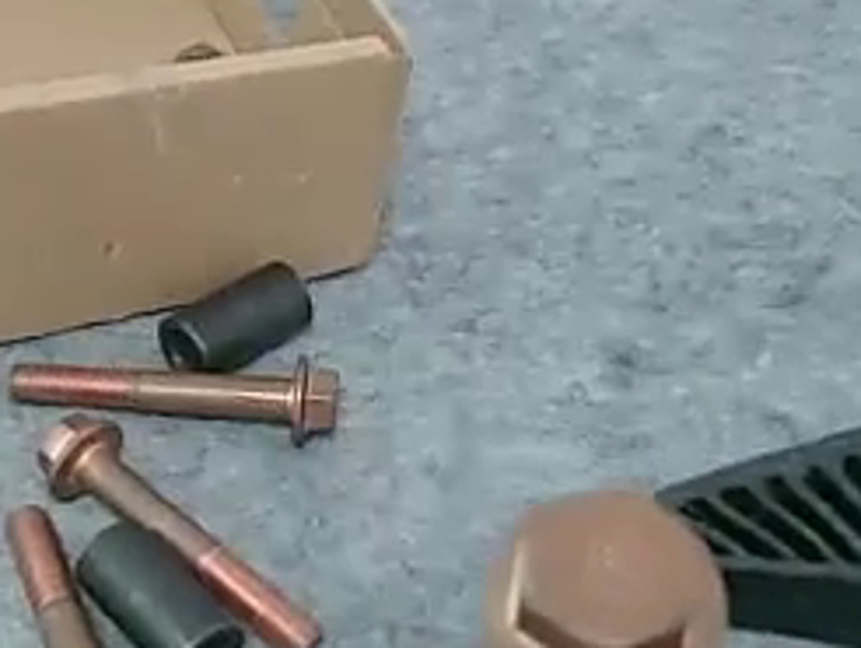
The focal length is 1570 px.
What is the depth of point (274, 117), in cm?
35.7
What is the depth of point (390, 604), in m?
0.338
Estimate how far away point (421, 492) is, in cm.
36.1
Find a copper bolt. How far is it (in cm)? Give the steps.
Pixel: (302, 397)
Edge pixels: (15, 401), (337, 401)
Apparent span = 337 - 15 = 322 px
Actual span ≈ 7.4 cm
Depth = focal length × actual span / apparent span = 1570 × 7.4 / 322 = 36.1 cm
